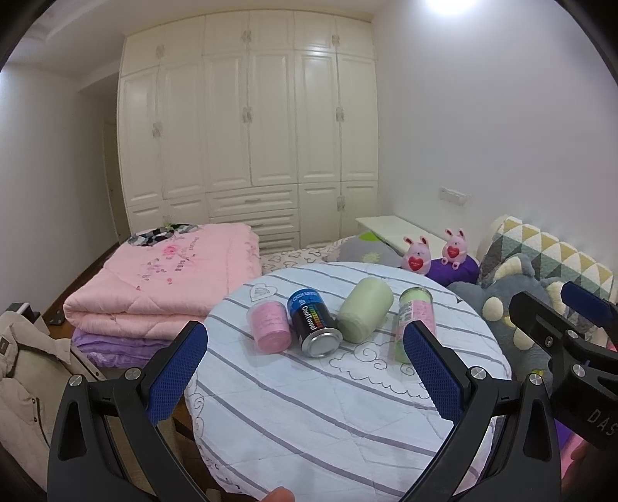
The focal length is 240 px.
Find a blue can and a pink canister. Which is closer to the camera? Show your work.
Blue can: pixel (318, 335), depth ≈ 33.0 cm
Pink canister: pixel (267, 317), depth ≈ 36.4 cm
Comparison: 33.0 < 36.4
Closer: blue can
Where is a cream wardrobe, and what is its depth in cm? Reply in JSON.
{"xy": [247, 116], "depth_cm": 170.7}
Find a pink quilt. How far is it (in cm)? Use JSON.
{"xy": [146, 292], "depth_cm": 78.9}
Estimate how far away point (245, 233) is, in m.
1.503
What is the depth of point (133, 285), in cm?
82.8
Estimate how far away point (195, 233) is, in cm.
136.8
